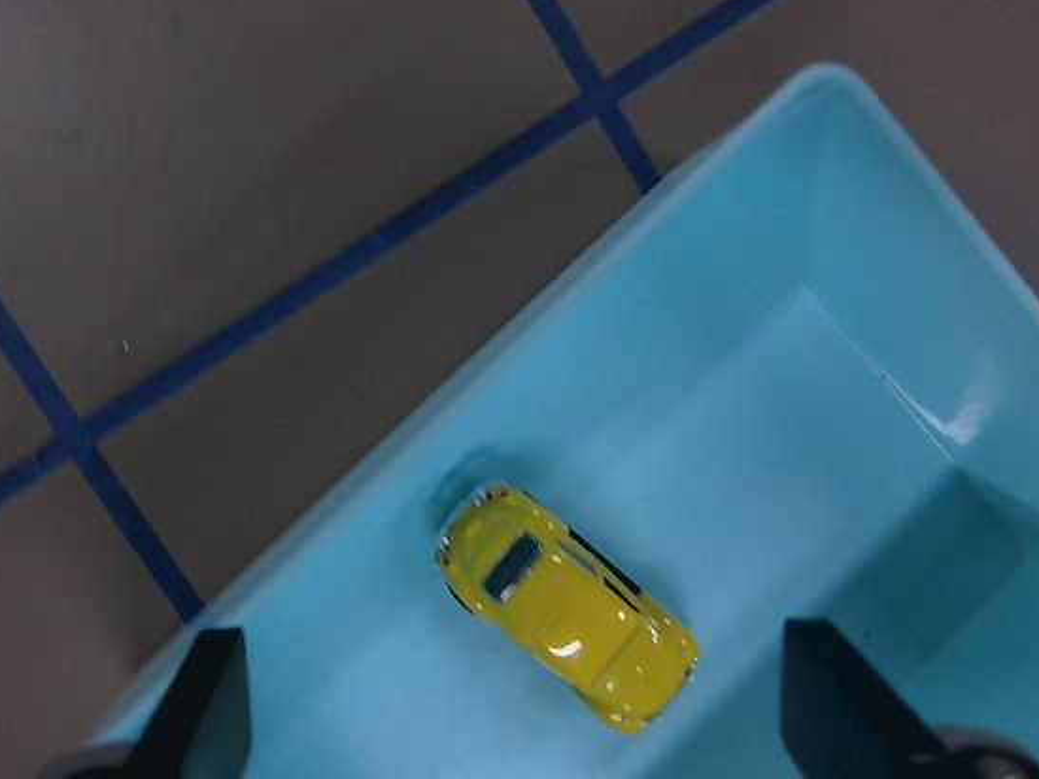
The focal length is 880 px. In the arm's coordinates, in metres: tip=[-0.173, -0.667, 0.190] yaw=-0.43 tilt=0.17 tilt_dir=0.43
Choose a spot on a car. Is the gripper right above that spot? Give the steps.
Car: pixel (512, 562)
Where the gripper would land: (422, 483)
Offset right in the picture ≈ 0.029 m
Offset up in the picture ≈ -0.024 m
Picture right, in the arm's axes = (cos(yaw), sin(yaw)) = (cos(-0.43), sin(-0.43)) = (0.909, -0.417)
Picture up, in the arm's axes = (-sin(yaw), cos(yaw)) = (0.417, 0.909)
Move = offset right * picture right + offset up * picture up = 0.029 * (0.909, -0.417) + (-0.024) * (0.417, 0.909) = (0.016, -0.034) m
New position = tip + move = (-0.173, -0.667) + (0.016, -0.034) = (-0.157, -0.701) m
Distance to move = sqrt(0.016^2 + (-0.034)^2) = 0.038 m
Lined up (within 0.02 m)? 0.038 >= 0.02, so no
